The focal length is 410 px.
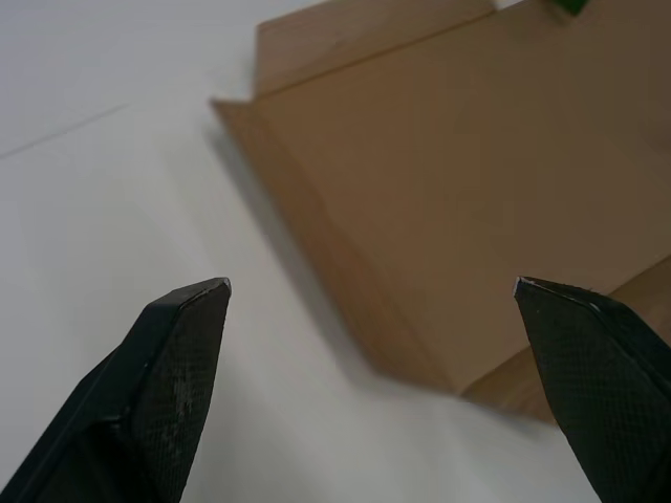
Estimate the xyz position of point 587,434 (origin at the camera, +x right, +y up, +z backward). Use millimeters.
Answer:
(45, -32, -73)

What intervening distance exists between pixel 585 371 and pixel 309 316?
128 millimetres

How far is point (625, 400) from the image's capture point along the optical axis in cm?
6.4

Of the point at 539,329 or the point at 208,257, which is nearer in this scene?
the point at 539,329

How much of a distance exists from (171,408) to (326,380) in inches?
4.51

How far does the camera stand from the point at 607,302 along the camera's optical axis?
75mm

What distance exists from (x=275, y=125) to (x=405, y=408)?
0.16 m

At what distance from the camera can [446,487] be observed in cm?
15.9

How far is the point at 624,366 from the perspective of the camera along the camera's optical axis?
0.209ft

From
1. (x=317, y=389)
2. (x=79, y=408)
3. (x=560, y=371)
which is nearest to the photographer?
(x=79, y=408)

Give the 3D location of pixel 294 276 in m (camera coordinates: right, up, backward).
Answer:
(-0.021, -0.011, -0.198)

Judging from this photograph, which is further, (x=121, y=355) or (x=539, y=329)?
(x=539, y=329)

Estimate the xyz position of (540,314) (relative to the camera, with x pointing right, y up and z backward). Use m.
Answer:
(0.044, -0.014, -0.090)

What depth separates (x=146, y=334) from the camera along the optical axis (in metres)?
0.07

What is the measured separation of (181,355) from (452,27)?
29.2 centimetres

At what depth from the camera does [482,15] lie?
0.951 feet

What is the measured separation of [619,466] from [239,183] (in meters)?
0.20

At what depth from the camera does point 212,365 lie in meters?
0.09

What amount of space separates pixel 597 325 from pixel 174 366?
0.234 ft

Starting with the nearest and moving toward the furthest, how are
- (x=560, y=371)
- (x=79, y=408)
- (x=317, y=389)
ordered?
(x=79, y=408)
(x=560, y=371)
(x=317, y=389)

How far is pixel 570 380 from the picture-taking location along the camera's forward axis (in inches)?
3.09

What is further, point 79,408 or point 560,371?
point 560,371

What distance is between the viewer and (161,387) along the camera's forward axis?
6.3cm
